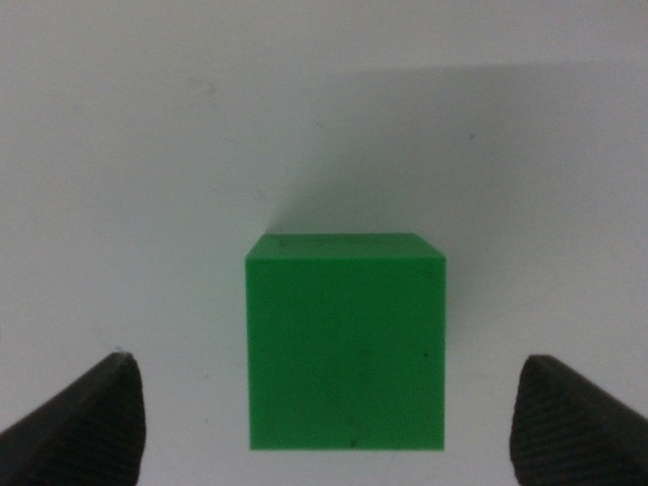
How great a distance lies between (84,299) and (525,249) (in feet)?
0.477

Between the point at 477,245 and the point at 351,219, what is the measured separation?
4.1 centimetres

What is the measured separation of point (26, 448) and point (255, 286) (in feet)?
0.247

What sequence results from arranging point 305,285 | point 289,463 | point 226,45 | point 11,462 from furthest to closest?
point 289,463, point 226,45, point 305,285, point 11,462

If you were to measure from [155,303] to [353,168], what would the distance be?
7.8 cm

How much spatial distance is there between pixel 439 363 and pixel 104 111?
127 millimetres

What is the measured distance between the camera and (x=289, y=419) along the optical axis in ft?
0.503

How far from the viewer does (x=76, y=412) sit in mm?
90

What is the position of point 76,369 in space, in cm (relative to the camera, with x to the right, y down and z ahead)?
(-8.3, 4.2, 20.3)

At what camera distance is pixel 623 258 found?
203 millimetres

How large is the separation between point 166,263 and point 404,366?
0.289ft

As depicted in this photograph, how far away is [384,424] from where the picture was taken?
154 millimetres

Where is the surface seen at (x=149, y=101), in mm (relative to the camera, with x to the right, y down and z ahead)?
(-55, -45, 191)

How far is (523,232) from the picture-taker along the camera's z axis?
20.1 cm

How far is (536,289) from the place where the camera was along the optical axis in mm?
203

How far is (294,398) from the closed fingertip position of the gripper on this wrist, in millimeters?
36

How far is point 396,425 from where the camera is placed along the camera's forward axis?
0.506ft

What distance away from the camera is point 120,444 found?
0.106m

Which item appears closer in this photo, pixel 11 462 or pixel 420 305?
pixel 11 462

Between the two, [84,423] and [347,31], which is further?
[347,31]

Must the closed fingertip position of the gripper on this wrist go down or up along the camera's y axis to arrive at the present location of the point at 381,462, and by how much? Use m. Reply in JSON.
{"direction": "down", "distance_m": 0.043}

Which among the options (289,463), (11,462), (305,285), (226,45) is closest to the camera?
(11,462)

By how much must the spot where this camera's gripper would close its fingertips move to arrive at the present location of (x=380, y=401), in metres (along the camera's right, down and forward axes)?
(0.013, 0.008, 0.035)

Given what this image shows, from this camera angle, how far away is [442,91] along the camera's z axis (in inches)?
7.63

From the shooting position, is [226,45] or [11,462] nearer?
[11,462]

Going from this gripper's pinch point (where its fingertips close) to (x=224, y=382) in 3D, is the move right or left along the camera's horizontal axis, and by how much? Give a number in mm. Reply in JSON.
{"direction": "left", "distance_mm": 34}

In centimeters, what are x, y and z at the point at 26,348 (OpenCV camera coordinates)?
(-10.0, 3.6, 20.1)
